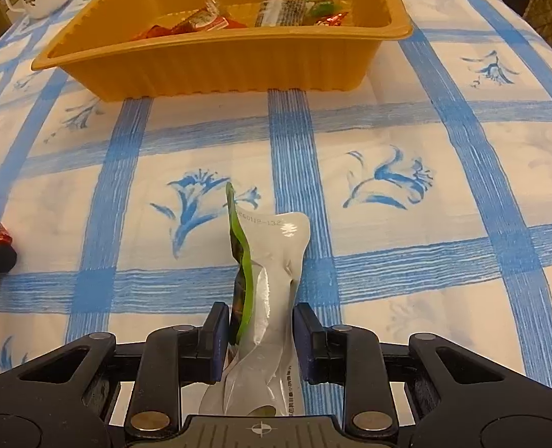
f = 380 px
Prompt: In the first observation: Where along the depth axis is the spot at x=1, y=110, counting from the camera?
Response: 32.9 cm

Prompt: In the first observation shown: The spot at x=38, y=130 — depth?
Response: 29.0 cm

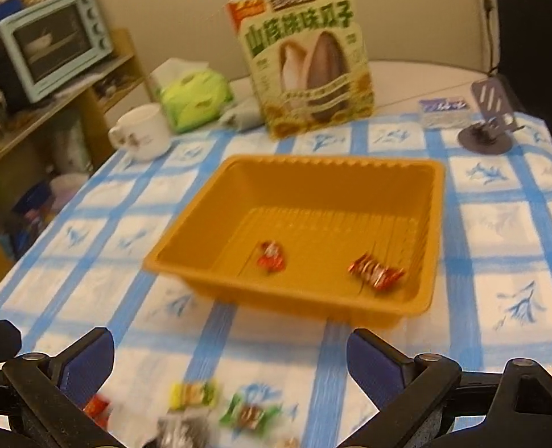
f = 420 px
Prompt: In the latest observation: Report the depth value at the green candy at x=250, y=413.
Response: 31.6 cm

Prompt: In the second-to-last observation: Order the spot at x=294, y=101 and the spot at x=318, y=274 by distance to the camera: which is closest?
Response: the spot at x=318, y=274

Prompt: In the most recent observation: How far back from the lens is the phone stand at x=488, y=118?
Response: 52.9 cm

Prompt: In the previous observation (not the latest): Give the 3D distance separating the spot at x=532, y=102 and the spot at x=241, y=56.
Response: 22.7 cm

